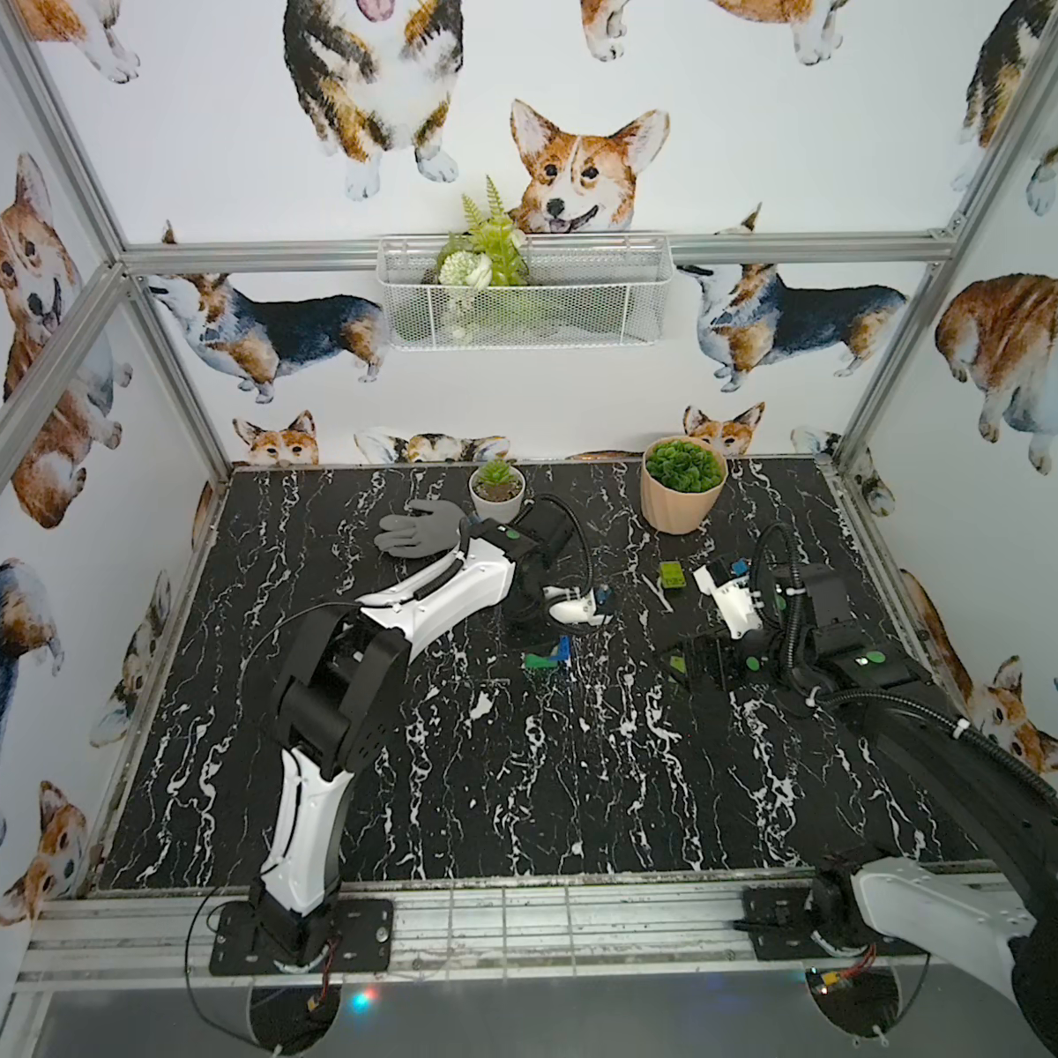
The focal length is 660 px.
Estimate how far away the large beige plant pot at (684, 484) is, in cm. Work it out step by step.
Opposite edges: (641, 484), (726, 484)
Physical size ≈ 13.6 cm
Apparent size = 726 - 641 = 85 px
Depth = focal length * physical size / apparent size = 660 * 13.6 / 85 = 105.6 cm
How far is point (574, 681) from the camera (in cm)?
96.1
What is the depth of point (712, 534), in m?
1.13
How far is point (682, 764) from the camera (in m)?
0.88
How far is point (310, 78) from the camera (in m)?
0.80
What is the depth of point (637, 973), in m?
0.73
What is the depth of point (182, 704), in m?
0.94
